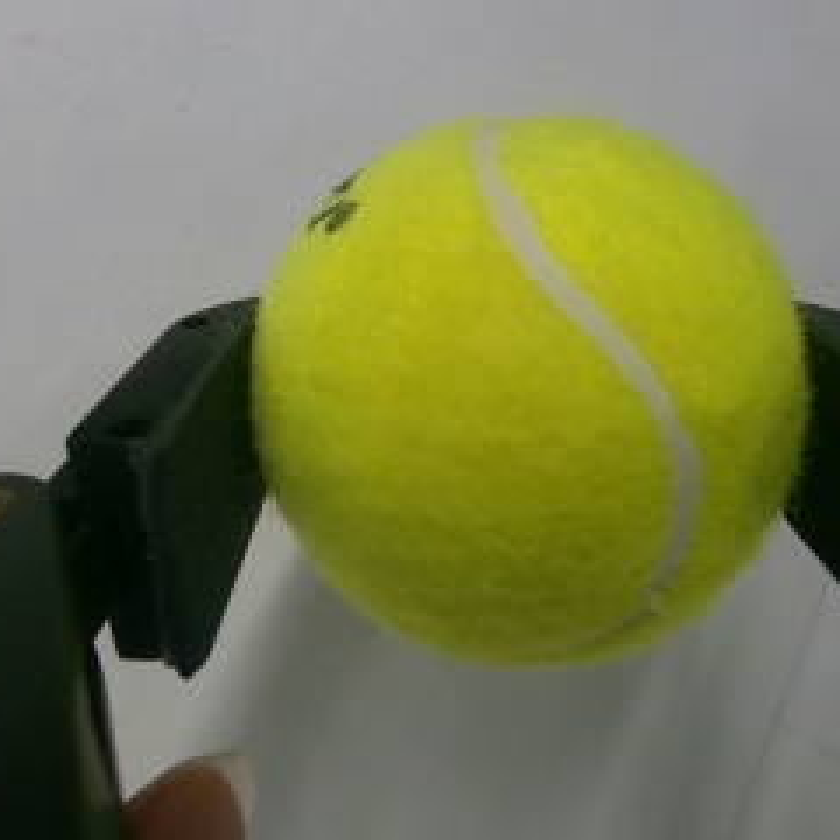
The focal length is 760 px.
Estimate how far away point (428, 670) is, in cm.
14.2
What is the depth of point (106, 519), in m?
0.07
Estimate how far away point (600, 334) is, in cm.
6.0
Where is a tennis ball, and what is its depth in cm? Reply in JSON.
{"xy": [533, 393], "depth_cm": 6.1}
